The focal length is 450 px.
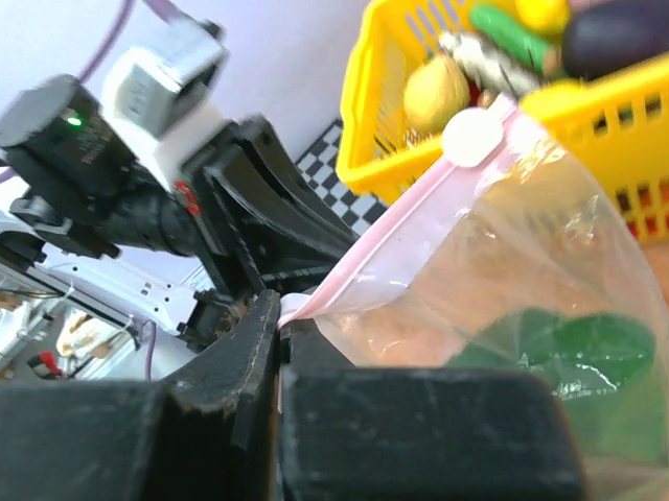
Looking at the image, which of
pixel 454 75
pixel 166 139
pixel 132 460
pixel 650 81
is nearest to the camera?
pixel 132 460

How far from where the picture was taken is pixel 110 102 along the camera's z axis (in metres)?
0.20

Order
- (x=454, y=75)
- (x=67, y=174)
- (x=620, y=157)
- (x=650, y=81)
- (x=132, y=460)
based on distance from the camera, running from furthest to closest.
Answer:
(x=454, y=75), (x=620, y=157), (x=650, y=81), (x=67, y=174), (x=132, y=460)

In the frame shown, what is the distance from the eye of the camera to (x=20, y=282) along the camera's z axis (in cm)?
70.9

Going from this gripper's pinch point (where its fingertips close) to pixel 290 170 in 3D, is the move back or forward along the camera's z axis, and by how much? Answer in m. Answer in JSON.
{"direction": "forward", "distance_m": 0.094}

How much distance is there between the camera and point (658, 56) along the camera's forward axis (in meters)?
0.37

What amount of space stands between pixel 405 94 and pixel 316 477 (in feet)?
1.72

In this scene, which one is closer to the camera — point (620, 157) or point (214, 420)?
point (214, 420)

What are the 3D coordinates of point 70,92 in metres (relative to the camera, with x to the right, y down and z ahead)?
(-0.139, -0.083, 0.224)

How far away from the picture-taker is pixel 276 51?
2.512 feet

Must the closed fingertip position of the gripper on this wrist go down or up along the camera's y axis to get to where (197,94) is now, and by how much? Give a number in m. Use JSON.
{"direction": "up", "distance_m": 0.090}

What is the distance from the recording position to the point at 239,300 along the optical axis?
10.29 inches

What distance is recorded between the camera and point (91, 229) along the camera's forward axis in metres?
0.30

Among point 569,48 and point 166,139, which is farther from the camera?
point 569,48

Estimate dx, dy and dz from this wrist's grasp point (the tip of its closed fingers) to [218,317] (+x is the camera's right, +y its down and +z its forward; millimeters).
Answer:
(-139, 74, 449)

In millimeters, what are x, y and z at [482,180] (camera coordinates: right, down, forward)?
(51, -25, 159)

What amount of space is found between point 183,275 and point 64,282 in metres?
0.24

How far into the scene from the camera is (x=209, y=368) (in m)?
0.08

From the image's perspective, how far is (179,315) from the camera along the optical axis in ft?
1.87

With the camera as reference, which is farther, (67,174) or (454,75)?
(454,75)

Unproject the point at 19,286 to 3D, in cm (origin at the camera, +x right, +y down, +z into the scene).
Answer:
(-53.9, 6.2, 72.3)

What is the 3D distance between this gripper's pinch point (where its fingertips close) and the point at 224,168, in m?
0.09

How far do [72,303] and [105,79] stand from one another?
422 mm

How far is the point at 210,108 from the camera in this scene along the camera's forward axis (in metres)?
0.22

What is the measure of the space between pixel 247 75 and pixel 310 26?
138 millimetres

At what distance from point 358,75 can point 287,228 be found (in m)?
0.32

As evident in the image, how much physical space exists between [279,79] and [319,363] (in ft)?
2.58
